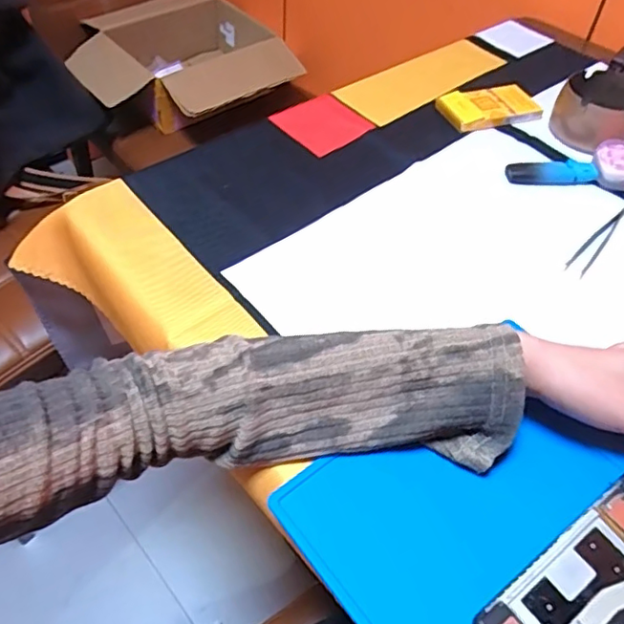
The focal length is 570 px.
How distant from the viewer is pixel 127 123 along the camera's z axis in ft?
3.531

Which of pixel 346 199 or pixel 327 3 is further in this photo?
pixel 327 3

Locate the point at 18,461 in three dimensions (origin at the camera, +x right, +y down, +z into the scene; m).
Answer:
(-0.137, 0.070, 0.267)

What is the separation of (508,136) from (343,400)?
400 millimetres

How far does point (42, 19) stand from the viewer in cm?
116.4

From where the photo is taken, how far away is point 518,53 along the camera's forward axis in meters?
0.730

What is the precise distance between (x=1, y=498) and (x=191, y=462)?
88.7 cm

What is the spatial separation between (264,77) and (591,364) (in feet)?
2.979

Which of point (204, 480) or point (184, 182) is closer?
point (184, 182)

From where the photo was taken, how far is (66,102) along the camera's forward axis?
100.7 cm

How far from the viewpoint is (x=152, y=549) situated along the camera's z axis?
1045 millimetres

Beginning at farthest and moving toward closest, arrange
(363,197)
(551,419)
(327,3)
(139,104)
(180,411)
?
(327,3), (139,104), (363,197), (551,419), (180,411)

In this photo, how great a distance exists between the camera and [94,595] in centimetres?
99.4

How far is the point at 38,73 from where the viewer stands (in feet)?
3.230

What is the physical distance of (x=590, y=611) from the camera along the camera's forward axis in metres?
0.310

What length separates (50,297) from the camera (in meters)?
0.607

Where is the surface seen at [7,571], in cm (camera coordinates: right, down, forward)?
(-52.4, 44.7, 98.3)

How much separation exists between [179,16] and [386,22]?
1.576 feet

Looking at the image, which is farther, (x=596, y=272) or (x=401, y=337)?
(x=596, y=272)

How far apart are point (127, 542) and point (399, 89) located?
892 millimetres

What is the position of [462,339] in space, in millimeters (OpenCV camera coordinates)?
(90, 16, 346)

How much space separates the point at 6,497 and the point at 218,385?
120 millimetres

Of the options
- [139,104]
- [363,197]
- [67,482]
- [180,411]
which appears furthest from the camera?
[139,104]
